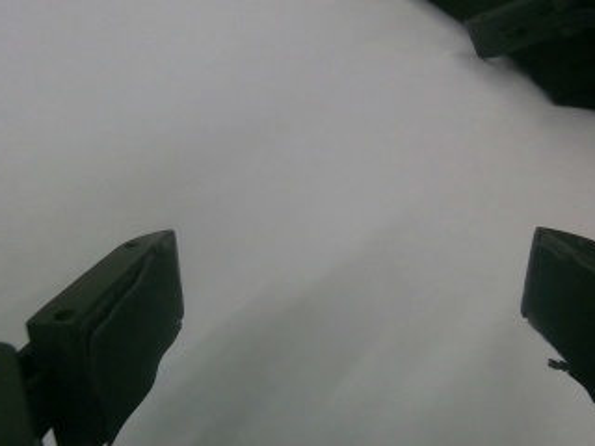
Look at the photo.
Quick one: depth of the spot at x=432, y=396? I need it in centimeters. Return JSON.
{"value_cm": 12.6}

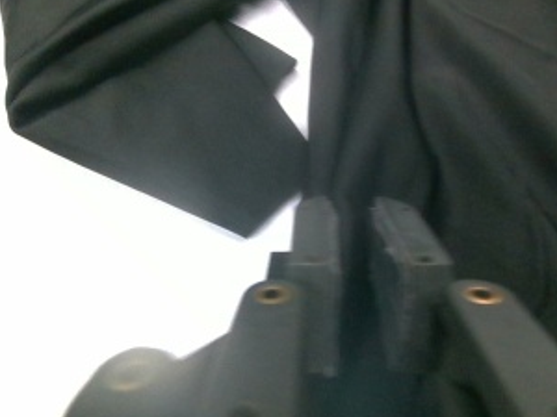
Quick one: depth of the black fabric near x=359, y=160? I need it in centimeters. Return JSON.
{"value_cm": 12.2}

